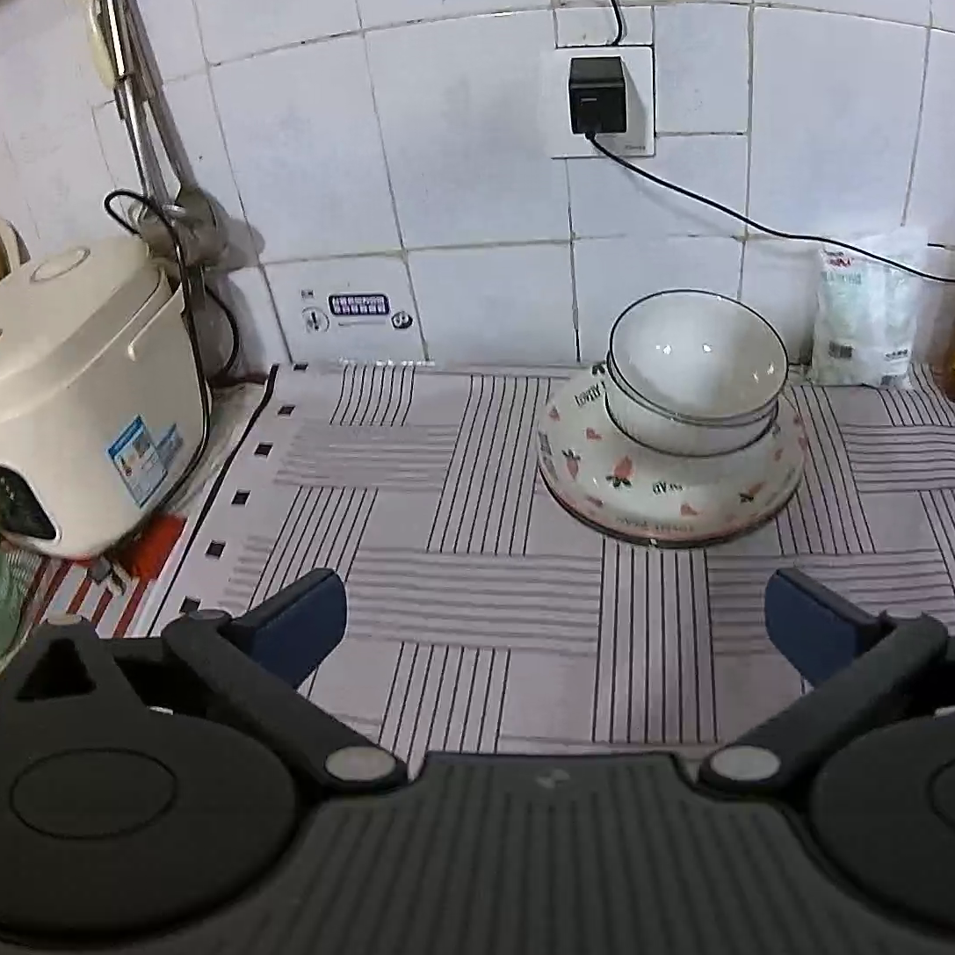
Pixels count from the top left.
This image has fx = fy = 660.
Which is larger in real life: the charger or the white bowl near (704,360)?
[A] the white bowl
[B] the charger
[A]
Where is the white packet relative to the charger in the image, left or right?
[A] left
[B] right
[B]
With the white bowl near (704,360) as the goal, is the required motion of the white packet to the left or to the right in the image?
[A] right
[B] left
[B]
